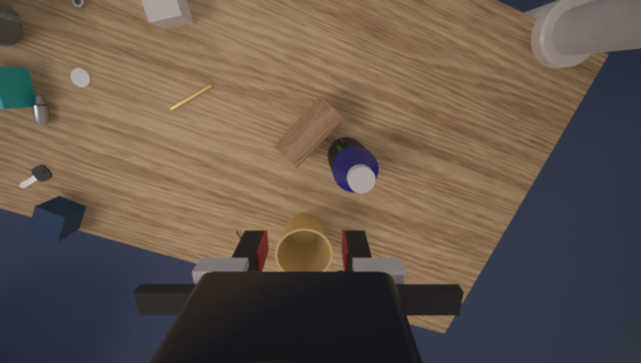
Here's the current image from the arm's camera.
the nut near (81, 5) camera range:
37.8 centimeters.
the block near (309, 131) camera depth:
39.0 centimeters.
depth to the plug near (40, 110):
40.3 centimeters.
point (475, 234) distance from viewpoint:
50.9 centimeters.
far object the cup near (304, 246) vs the bottle near (352, 165):
The cup.
